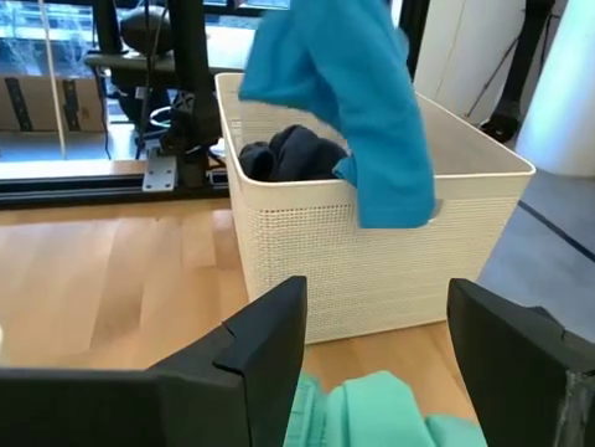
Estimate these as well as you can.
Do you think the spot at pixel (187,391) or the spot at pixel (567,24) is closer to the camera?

The closer one is the spot at pixel (187,391).

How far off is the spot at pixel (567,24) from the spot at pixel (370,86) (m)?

Around 3.73 m, point to point.

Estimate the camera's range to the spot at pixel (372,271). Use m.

Estimated at 0.41 m.

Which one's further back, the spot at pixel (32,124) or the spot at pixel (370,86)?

The spot at pixel (32,124) sits farther back.

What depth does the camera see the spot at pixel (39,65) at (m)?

Roughly 3.00 m.

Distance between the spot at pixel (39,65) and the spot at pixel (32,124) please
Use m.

Around 0.42 m.

